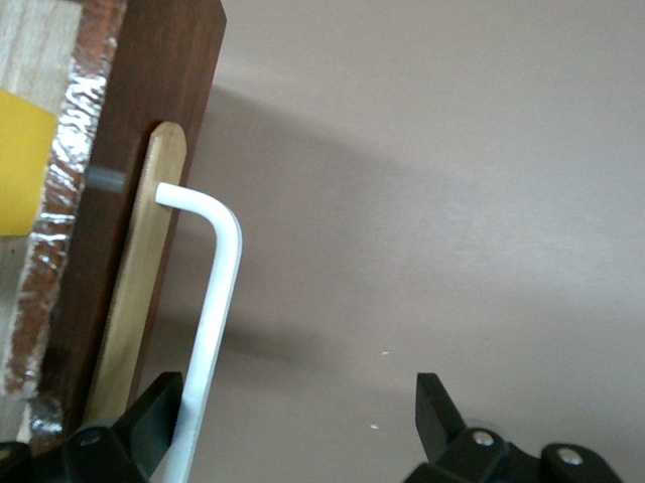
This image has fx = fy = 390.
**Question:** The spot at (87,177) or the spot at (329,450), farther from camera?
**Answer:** the spot at (329,450)

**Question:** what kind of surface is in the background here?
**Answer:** A plain, smooth grey surface

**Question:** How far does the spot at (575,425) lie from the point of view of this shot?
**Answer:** Its depth is about 28.8 cm.

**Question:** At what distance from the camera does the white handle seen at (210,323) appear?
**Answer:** The white handle seen at (210,323) sits about 13.3 cm away.

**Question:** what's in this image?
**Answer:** A close wrist-camera view of a dark brown wooden object with a light wooden strip and a curved white handle on its side, with clear tape along one edge, a bit of yellow at the left, and black gripper fingers at the bottom.

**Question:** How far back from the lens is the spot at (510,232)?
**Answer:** The camera is 28.7 cm from the spot at (510,232).

